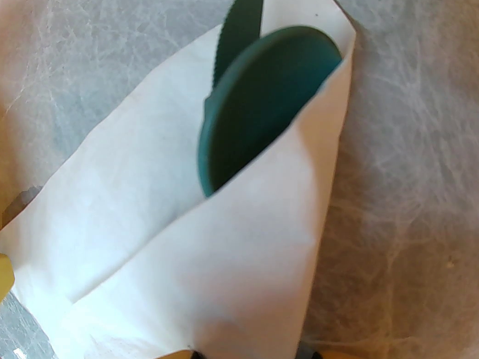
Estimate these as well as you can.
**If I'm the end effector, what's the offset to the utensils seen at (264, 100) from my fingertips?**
Move the gripper 1 millimeter right, 74 millimeters up and 11 millimeters forward.

